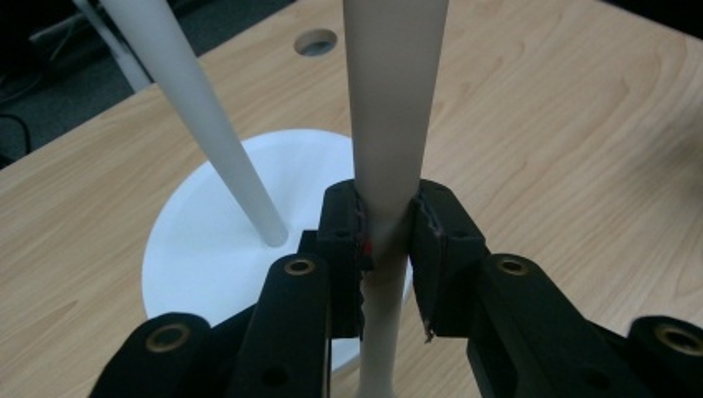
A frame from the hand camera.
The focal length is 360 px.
Input: In this picture, how far from the camera is the point at (606,68)?
Output: 33.6 cm.
Input: From this vantage point, how far off is the point at (421,357)?
Output: 23.0 cm.
Input: Where along the depth axis is the point at (266,246), counting from the camera?
Output: 27.3 cm.
Input: i need the depth for the point at (445,45)
Output: 38.0 cm.
